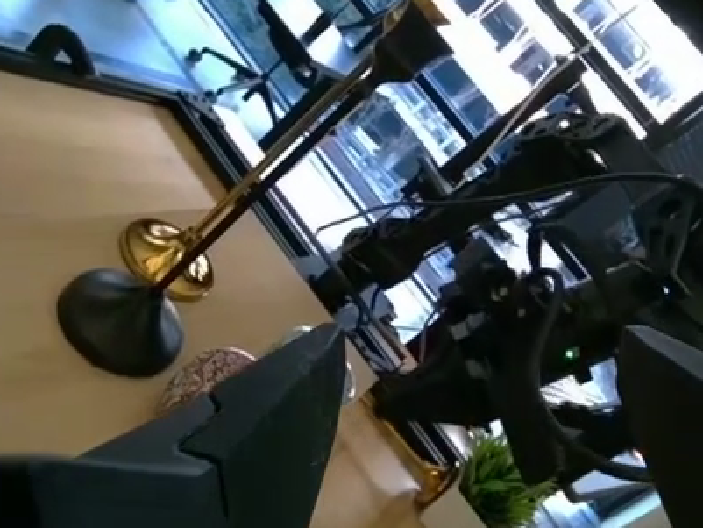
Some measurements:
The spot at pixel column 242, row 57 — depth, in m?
Maybe 3.60 m.

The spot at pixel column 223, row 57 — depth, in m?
Somewhere near 3.44 m.

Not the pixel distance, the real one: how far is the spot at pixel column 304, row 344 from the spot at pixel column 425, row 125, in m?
Roughly 3.64 m in a straight line.

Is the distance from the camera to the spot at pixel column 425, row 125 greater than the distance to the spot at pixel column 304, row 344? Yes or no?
yes

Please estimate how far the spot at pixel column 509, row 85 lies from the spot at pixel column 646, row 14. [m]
0.87 m

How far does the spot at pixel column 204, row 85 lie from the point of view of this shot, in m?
Estimated at 3.25 m.

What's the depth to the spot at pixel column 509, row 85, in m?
Roughly 3.43 m from the viewpoint.

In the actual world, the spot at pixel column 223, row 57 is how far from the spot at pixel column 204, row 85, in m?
About 0.30 m.

